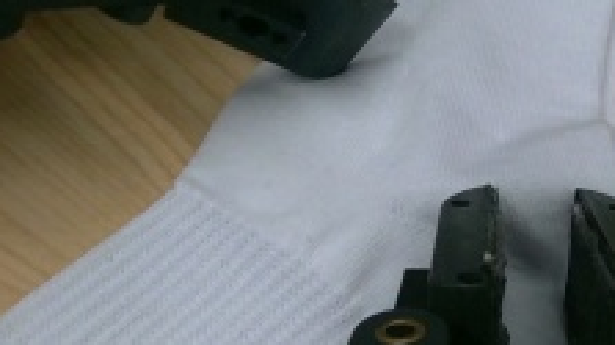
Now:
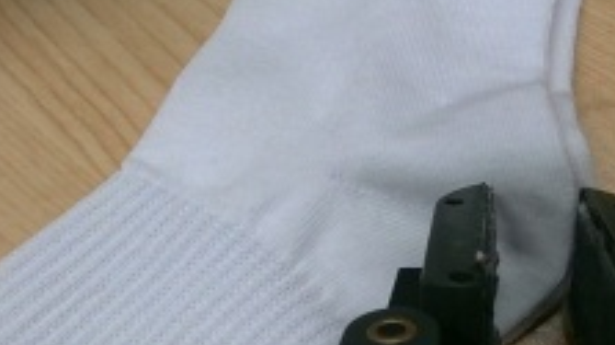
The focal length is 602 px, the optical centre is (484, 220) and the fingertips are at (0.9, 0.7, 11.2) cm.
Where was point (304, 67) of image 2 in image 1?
[363, 97]
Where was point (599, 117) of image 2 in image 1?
out of view
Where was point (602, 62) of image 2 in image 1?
out of view
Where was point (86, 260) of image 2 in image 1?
[138, 282]
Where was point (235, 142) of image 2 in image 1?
[292, 167]
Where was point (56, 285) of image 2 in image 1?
[108, 306]
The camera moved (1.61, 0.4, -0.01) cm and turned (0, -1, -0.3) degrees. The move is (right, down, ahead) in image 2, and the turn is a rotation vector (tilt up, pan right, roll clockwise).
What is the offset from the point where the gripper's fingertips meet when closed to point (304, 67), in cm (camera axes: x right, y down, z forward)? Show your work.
Same point in image 1: (363, 97)
Lens distortion: small
With the camera's turn undone = (363, 97) rotated by (0, 1, 0.3) degrees = (375, 97)
Parallax in x = 375 - 304 = 71 px
Pixels from centre = 375 - 484 = -109 px
Depth = (focal length × move right - pixels from centre × move ahead) / parallax = (602 × 1.61 - (-109) × (-0.01)) / 71 = (969.22 - 1.09) / 71 = 968.13 / 71 = 13.6 cm
Right of the camera = (x - centre x) × depth / focal length = (304 - 484) × 13.6 / 602 = -4.1 cm
Down from the camera = (y - centre y) × depth / focal length = (67 - 220) × 13.6 / 602 = -3.5 cm
Offset = (right, down, depth) - fingertips = (-4.1, -3.5, 13.6) - (0.9, 0.7, 11.2) = (-5.0, -4.2, 2.4) cm
Would the fingertips close on that exact spot? no
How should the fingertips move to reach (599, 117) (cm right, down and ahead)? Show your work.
Same point in image 1: out of view, so can't triangulate
Depth ≈ 13.1 cm
Right of the camera = (x - centre x) × depth / focal length = (599 - 484) × 13.1 / 602 = 2.5 cm
Down from the camera = (y - centre y) × depth / focal length = (117 - 220) × 13.1 / 602 = -2.2 cm
Offset = (right, down, depth) - fingertips = (2.5, -2.2, 13.1) - (0.9, 0.7, 11.2) = (1.6, -2.9, 1.9) cm
Would the fingertips close on that exact spot? no
